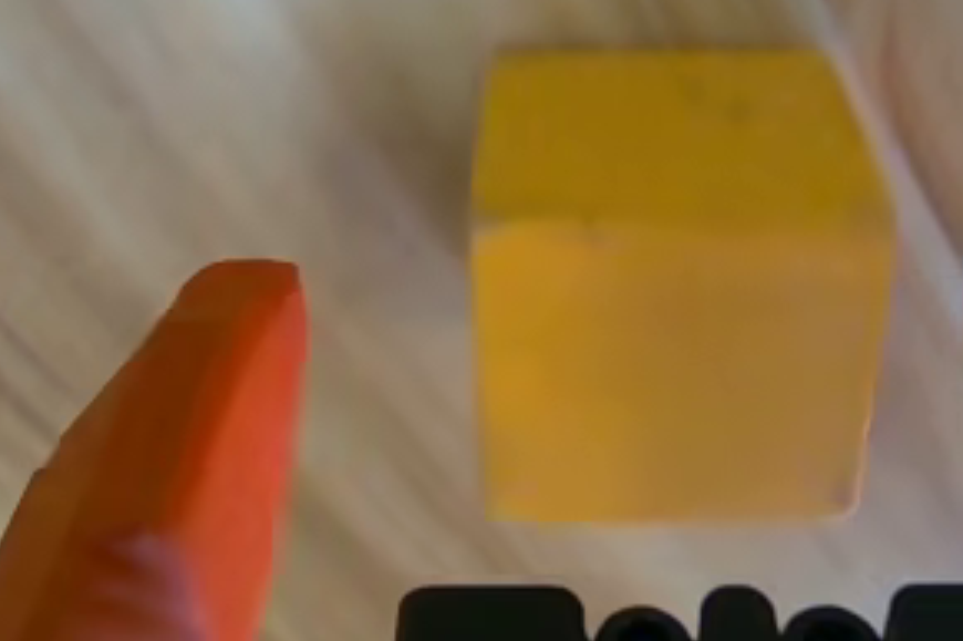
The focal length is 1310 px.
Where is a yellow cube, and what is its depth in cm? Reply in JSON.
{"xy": [682, 217], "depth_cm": 12.2}
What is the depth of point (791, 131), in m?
0.14
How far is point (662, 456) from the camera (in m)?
0.13
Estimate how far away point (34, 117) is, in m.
0.16
